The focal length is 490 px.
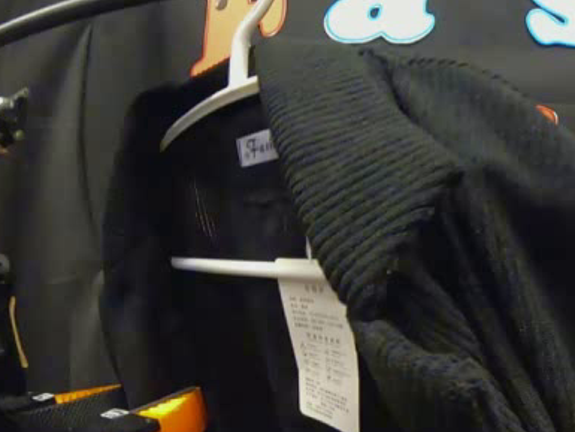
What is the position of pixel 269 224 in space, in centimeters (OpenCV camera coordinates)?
(-1.1, 0.6, 27.6)

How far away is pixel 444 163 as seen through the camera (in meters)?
0.14

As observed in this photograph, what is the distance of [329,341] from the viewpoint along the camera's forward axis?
0.25 m

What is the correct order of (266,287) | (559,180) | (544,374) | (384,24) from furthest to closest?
(384,24) → (266,287) → (559,180) → (544,374)

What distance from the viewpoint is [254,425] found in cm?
31.6

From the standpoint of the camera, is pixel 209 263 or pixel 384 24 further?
pixel 384 24

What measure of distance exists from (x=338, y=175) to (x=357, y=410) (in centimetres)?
16.0

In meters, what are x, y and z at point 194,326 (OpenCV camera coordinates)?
(-0.074, 0.086, 0.342)

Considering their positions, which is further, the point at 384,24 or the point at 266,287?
the point at 384,24

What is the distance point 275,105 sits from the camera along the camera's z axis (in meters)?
0.19

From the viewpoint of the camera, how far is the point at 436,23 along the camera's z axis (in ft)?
3.13

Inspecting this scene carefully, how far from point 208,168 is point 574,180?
0.762 feet

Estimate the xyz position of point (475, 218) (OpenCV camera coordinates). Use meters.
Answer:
(0.058, 0.001, 0.140)

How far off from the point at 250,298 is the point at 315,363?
0.07m

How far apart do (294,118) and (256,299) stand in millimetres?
155

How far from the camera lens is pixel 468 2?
927mm

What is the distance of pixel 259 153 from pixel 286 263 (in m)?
0.07

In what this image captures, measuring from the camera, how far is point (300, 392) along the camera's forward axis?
0.899ft

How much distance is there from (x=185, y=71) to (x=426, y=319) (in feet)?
3.90

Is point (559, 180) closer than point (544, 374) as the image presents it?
No

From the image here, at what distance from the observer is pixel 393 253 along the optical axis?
0.430 ft

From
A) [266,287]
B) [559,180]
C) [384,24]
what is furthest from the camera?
[384,24]

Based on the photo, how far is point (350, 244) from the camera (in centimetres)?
13.7
